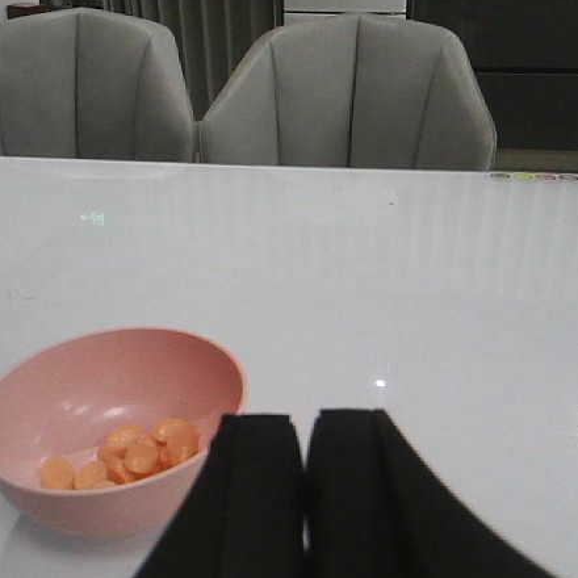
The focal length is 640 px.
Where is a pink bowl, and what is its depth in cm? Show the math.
Pixel: (58, 403)
Edge pixels: (36, 520), (160, 328)
Size in pixels = √((160 − 36)² + (520 − 328)²) = 229 px
Physical size ≈ 12.9 cm
Depth = focal length × physical size / size in pixels = 640 × 12.9 / 229 = 36.1 cm
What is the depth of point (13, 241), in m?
0.65
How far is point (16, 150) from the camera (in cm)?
112.5
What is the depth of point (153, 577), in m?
0.07
